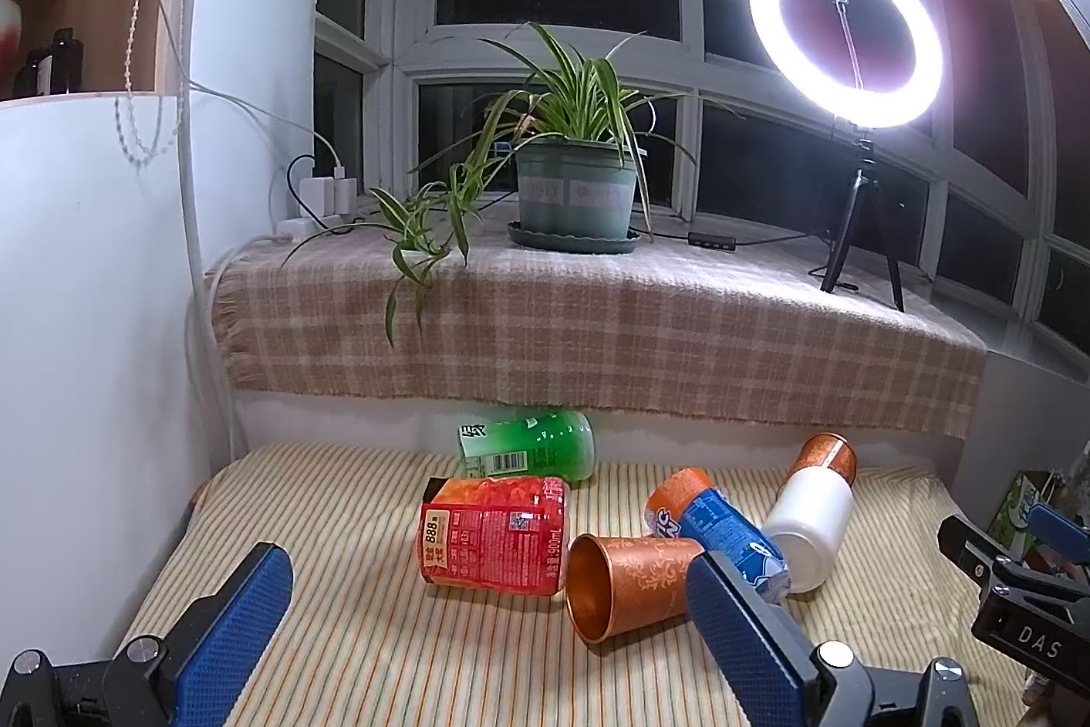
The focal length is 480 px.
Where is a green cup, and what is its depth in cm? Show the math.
Position in the image: (533, 446)
Edges: (460, 447), (594, 447)
Apparent size = 594 - 460 = 134 px
Real size ~ 12.4 cm
Depth = focal length * real size / apparent size = 480 * 12.4 / 134 = 44.4 cm
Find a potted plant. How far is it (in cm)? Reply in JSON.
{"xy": [575, 184], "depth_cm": 44.9}
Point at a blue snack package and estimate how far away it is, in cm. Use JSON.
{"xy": [714, 531], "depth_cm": 31.7}
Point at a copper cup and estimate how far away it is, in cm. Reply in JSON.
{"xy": [629, 581], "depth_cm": 27.4}
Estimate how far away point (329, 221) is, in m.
0.598
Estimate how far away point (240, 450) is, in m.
0.520
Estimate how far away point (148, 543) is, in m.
0.378
